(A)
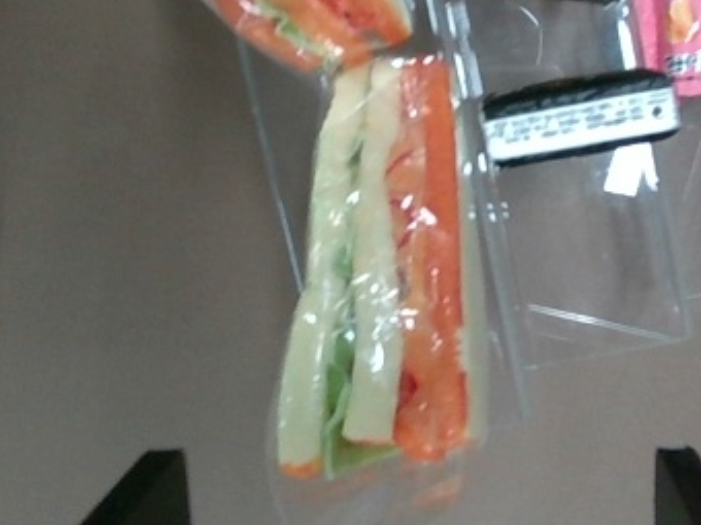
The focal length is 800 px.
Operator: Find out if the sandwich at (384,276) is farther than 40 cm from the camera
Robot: no
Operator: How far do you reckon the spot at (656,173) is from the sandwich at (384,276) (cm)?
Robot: 25.4
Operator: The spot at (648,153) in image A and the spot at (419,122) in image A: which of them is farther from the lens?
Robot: spot at (648,153) in image A
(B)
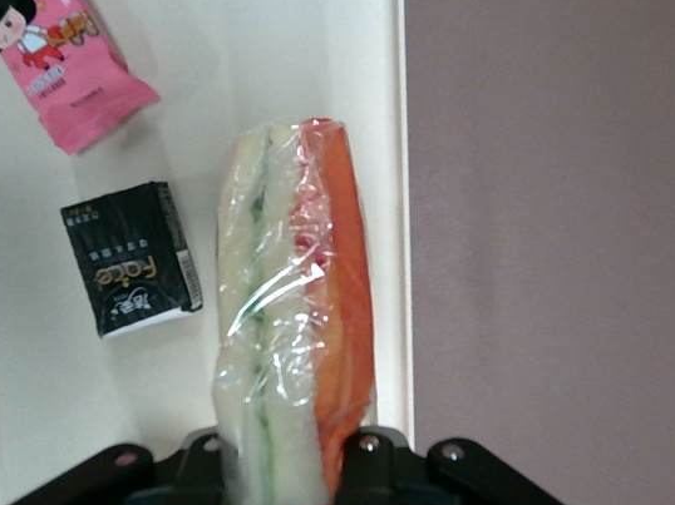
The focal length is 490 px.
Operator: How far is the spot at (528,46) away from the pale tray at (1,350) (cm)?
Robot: 34.8
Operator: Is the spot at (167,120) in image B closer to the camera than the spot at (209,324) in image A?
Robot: yes
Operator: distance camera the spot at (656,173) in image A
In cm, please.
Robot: 42.1
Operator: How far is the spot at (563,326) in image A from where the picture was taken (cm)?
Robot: 44.8
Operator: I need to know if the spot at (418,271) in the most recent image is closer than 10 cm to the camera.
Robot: no
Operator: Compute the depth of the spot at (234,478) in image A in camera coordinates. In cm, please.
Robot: 50.0
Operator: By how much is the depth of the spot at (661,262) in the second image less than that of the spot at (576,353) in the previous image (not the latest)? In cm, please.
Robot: 17.7
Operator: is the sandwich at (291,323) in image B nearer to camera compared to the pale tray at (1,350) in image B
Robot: yes
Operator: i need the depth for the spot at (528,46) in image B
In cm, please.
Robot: 25.9
